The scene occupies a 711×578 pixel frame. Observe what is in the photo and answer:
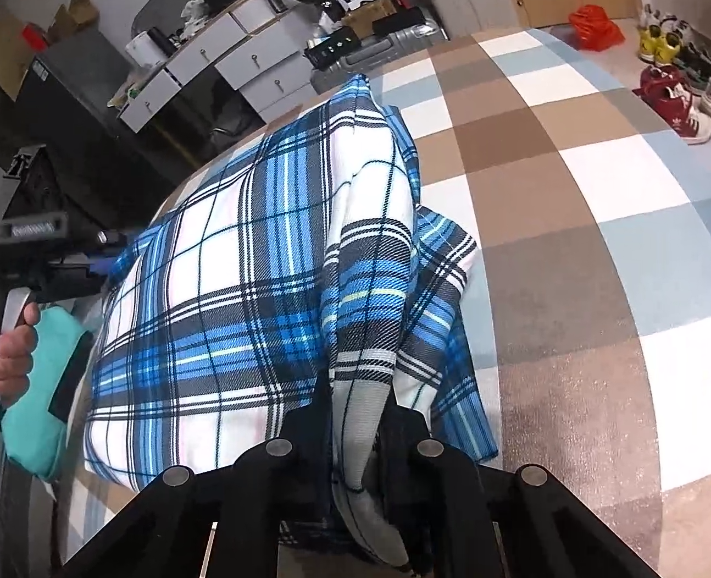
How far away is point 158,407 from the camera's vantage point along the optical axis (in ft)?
0.482

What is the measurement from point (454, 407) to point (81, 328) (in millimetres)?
579

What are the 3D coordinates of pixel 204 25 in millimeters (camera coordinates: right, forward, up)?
(-575, 912, 1016)

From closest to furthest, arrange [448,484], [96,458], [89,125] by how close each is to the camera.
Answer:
1. [448,484]
2. [96,458]
3. [89,125]

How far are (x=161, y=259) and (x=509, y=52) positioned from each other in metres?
0.364

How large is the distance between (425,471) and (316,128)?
137mm

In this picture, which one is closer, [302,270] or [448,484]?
[448,484]

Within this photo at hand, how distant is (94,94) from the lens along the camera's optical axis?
42.68 inches

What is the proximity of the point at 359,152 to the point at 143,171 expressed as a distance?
1836 mm

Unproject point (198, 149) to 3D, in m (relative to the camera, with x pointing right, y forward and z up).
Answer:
(-0.839, 1.571, 0.748)

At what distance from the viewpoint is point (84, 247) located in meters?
0.196

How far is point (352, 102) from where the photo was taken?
5.26 inches

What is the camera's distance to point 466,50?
1.006ft

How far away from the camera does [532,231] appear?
0.151 m

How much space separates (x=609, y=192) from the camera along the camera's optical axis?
5.34 inches

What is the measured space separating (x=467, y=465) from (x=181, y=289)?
14.8 cm

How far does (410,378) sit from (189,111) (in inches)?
73.80

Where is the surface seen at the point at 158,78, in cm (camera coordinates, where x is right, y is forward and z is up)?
(-81.1, 102.7, 87.2)

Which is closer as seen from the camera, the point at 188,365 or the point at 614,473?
the point at 614,473

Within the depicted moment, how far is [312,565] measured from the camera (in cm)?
11.5

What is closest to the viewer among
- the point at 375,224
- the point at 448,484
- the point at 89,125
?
the point at 448,484

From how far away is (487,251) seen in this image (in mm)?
159

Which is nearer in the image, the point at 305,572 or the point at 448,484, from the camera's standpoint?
the point at 448,484
